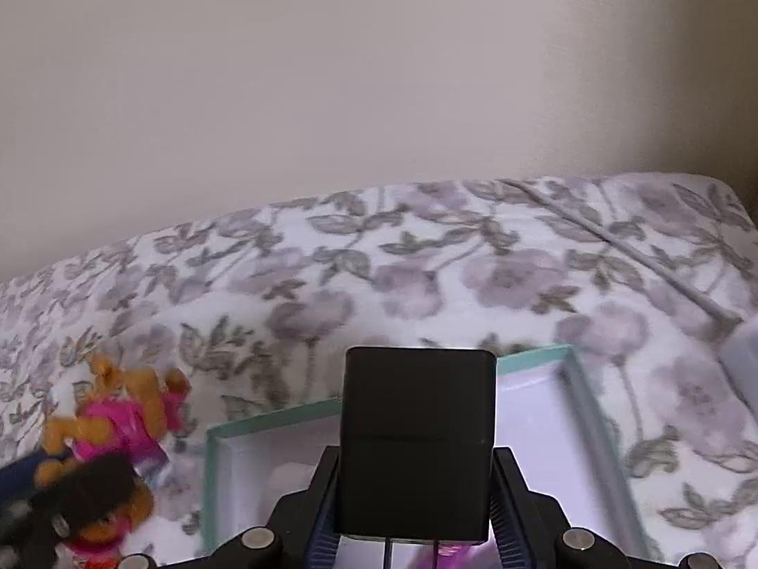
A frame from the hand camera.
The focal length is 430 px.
Prompt: Sorting the image centre and the tray at (602,461) by x descending, which comes first, the centre or the object?
Response: the object

Prompt: In a right-to-left scan of the image, is the tray at (602,461) met after or before the midpoint?
Response: before

